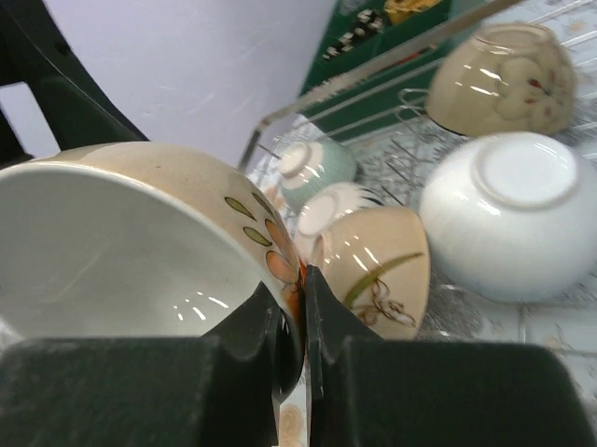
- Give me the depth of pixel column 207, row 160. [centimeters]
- 11.6 centimeters
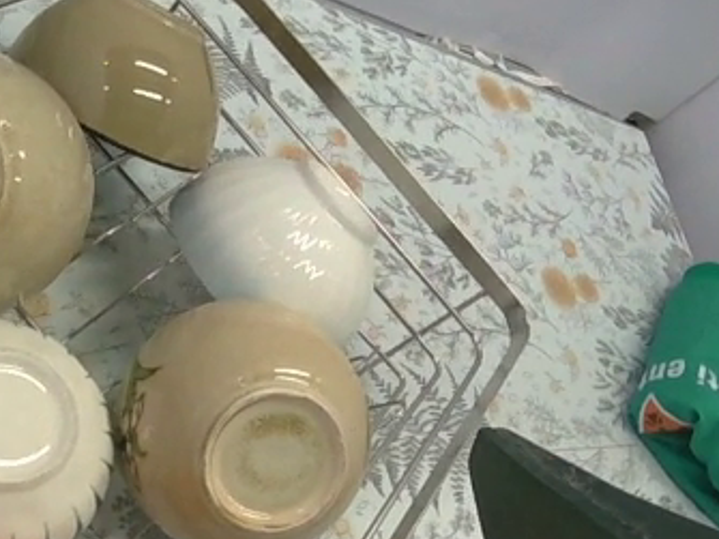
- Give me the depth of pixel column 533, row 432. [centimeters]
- 62.0 centimeters
